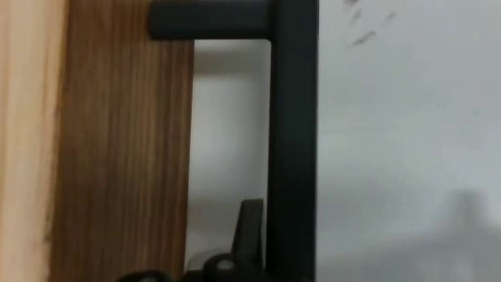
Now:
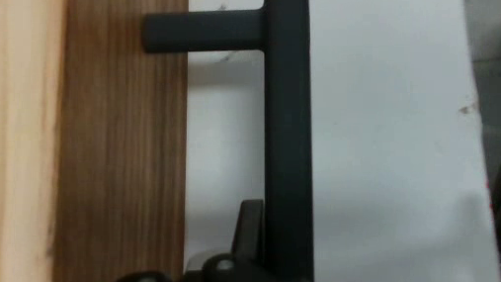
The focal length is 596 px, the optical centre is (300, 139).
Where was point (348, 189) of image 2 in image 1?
[493, 184]
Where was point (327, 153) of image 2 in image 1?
[470, 146]
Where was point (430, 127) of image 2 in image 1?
out of view
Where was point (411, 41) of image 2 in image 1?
out of view
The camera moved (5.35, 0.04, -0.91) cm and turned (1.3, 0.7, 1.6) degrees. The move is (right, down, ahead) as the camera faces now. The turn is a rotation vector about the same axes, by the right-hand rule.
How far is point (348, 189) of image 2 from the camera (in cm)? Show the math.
Same point in image 1: (493, 184)
Lens distortion: small
Corrected for the turn = (493, 184) rotated by (-1.3, -0.7, -1.6) degrees = (487, 192)
Shift in x = 487 - 348 = 139 px
Pixels from centre = 487 - 300 = 187 px
Depth = (focal length * move right - pixels from centre * move ahead) / shift = (596 * 5.35 - 187 * (-0.91)) / 139 = (3188.6 - (-170.17)) / 139 = 3358.77 / 139 = 24.2 cm
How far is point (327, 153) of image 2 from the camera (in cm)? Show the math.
Same point in image 1: (470, 146)
Lens distortion: small
Corrected for the turn = (470, 146) rotated by (-1.3, -0.7, -1.6) degrees = (463, 155)
Shift in x = 463 - 327 = 136 px
Pixels from centre = 463 - 300 = 163 px
Depth = (focal length * move right - pixels from centre * move ahead) / shift = (596 * 5.35 - 163 * (-0.91)) / 136 = (3188.6 - (-148.33)) / 136 = 3336.93 / 136 = 24.5 cm
